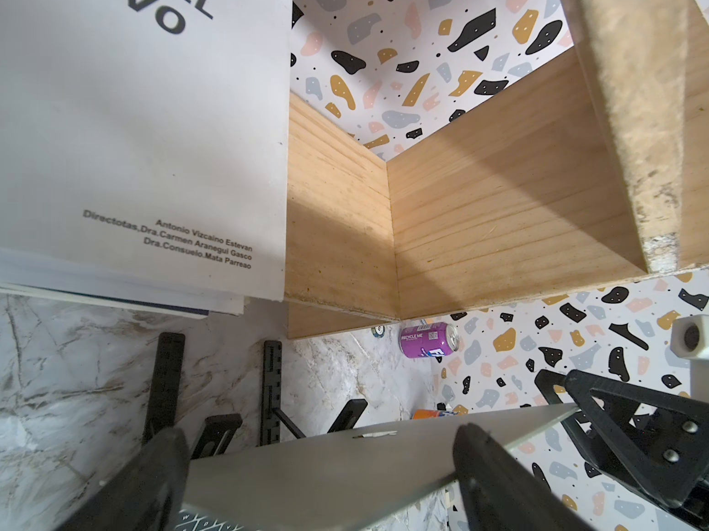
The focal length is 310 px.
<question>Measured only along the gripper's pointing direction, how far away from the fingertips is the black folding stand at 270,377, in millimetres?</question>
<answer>~269 millimetres</answer>
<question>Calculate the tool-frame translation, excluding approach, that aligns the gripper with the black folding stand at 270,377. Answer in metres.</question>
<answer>0.076 metres to the left and 0.245 metres down</answer>
